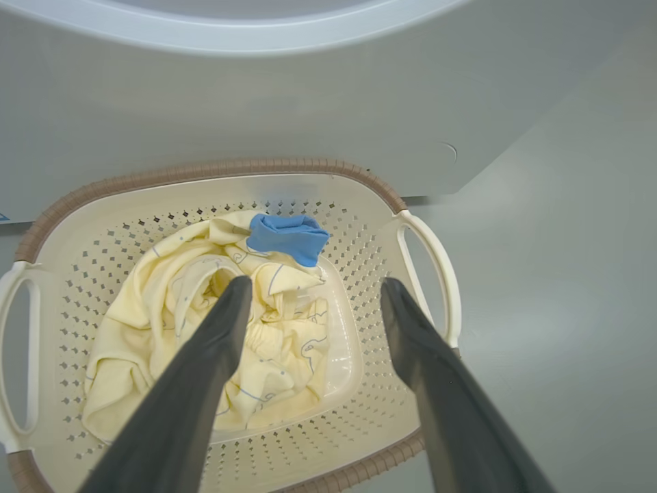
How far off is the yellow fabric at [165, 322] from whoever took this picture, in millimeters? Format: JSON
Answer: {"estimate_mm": 262}
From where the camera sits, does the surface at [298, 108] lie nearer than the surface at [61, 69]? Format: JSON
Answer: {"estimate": false}
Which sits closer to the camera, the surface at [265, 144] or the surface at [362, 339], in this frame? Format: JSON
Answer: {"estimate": "surface at [265, 144]"}
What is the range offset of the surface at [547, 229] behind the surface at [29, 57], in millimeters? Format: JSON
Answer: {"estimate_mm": 339}
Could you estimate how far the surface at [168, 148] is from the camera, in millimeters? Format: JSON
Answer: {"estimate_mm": 249}
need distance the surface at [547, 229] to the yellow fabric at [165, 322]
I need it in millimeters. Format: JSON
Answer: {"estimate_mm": 515}
